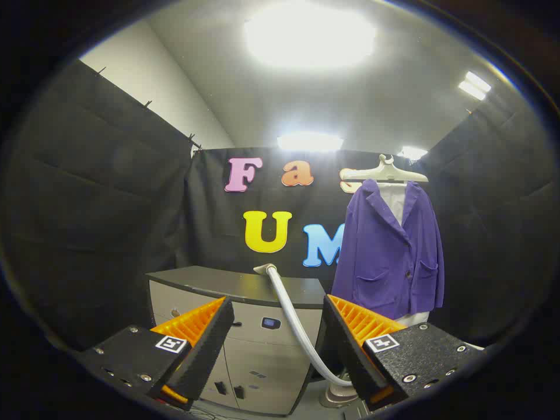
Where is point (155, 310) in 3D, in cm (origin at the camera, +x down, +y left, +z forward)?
(35.2, 38.9, 42.1)

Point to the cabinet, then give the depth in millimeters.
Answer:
(243, 326), 389 millimeters

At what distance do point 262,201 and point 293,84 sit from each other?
1737 millimetres

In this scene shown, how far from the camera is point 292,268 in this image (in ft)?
3.814

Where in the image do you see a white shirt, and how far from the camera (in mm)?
(395, 201), 645 mm

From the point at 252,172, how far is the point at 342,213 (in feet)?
2.419

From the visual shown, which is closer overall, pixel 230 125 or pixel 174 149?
pixel 174 149

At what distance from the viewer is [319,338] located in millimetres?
366

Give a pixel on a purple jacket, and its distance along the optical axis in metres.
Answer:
[389,251], 0.575 metres

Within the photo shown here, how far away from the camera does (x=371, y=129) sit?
259.5 cm

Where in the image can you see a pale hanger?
[384,171]

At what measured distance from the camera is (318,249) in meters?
1.192

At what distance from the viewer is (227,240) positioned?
1.209 m

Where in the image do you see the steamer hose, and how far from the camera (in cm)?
(296, 324), 35.5 cm

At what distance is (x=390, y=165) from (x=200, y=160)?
1.331 metres

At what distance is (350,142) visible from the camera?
3.078 meters

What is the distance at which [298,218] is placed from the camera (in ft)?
4.248

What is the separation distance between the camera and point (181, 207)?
1234mm

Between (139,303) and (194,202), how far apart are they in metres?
0.869

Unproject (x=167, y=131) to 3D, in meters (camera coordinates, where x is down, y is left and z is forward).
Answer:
(-0.650, 0.795, 1.080)

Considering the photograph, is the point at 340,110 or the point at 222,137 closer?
the point at 340,110

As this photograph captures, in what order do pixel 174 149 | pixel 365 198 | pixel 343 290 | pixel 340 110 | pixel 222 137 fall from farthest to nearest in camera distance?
pixel 222 137, pixel 340 110, pixel 174 149, pixel 365 198, pixel 343 290
